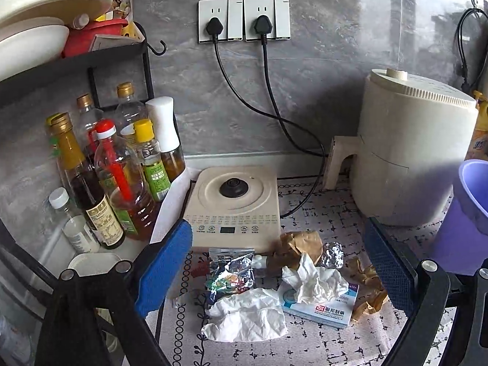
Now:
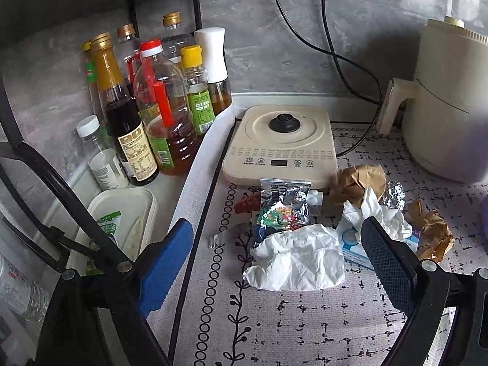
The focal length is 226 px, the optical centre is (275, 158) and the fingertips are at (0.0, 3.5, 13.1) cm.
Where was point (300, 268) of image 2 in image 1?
[248, 324]
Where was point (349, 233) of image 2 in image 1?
[290, 293]
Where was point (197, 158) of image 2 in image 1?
[156, 227]
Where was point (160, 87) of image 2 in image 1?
[117, 167]
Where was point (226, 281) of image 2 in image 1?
[189, 334]
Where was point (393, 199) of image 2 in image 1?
[332, 259]
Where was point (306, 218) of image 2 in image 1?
[252, 281]
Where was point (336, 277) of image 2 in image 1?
[279, 330]
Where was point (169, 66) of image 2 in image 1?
[123, 144]
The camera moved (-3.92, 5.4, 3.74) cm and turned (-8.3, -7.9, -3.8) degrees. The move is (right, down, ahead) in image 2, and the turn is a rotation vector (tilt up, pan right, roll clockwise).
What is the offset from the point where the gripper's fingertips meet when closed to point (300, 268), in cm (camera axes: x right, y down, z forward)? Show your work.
Same point in image 1: (248, 324)
Lens distortion: too large to triangulate
Estimated depth ≈ 21.6 cm
Right of the camera ≈ 2.7 cm
Down from the camera ≈ 11.5 cm
From the fingertips = (right, down, depth) - fingertips = (2.7, 11.5, 21.6) - (0.0, 3.5, 13.1) = (2.7, 8.0, 8.5) cm
Between the fingers? no
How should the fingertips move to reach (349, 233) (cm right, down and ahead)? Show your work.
Same point in image 1: (290, 293)
Lens distortion: too large to triangulate
Estimated depth ≈ 23.7 cm
Right of the camera ≈ 8.5 cm
Down from the camera ≈ 8.5 cm
From the fingertips = (right, down, depth) - fingertips = (8.5, 8.5, 23.7) - (0.0, 3.5, 13.1) = (8.5, 5.0, 10.6) cm
Between the fingers? no
